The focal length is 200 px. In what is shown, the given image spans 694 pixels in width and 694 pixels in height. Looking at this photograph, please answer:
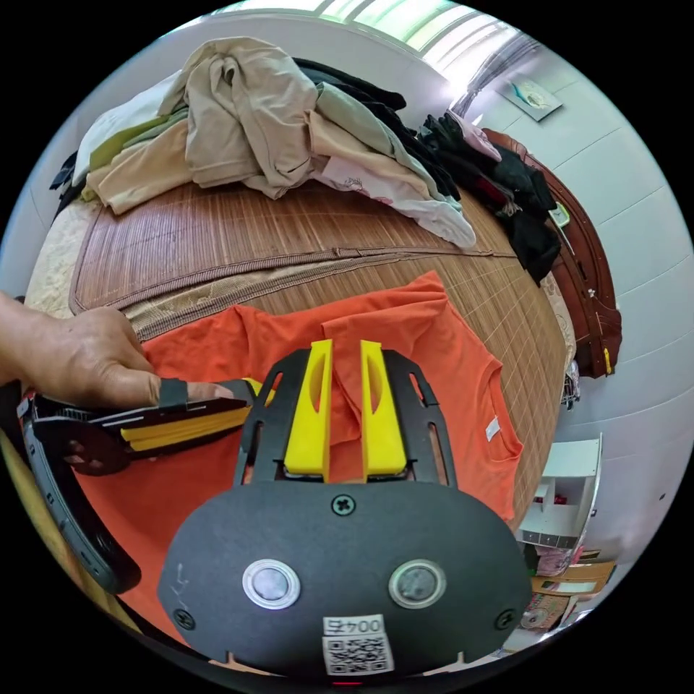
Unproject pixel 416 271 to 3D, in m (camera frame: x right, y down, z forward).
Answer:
(0.120, -0.139, 0.320)

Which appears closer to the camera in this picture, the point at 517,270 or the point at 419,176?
the point at 419,176

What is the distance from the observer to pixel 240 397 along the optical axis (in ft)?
0.46

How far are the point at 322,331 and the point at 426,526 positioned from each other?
18.3cm

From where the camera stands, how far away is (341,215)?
28.9 centimetres

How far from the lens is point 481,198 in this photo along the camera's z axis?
2.552 feet

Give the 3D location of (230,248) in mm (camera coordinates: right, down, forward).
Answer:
(-140, -125, 202)

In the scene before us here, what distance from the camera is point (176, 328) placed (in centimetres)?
15.9

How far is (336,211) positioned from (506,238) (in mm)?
1057

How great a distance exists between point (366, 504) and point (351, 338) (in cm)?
17.6

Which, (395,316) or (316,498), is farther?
(395,316)

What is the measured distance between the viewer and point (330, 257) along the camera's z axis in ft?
0.84

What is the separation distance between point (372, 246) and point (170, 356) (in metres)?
0.31

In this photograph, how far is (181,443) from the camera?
0.12 metres

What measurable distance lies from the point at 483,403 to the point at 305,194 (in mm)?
483

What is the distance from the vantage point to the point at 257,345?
18.2cm

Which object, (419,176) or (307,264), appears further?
(419,176)

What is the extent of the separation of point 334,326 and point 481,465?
1.159 feet

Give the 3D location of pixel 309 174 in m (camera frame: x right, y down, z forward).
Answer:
(-0.060, -0.295, 0.257)

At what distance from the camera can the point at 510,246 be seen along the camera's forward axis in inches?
29.55

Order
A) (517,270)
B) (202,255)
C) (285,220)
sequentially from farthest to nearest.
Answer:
1. (517,270)
2. (285,220)
3. (202,255)

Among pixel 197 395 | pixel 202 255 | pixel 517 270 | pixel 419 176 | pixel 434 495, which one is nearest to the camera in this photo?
pixel 434 495

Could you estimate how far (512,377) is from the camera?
15.92 inches
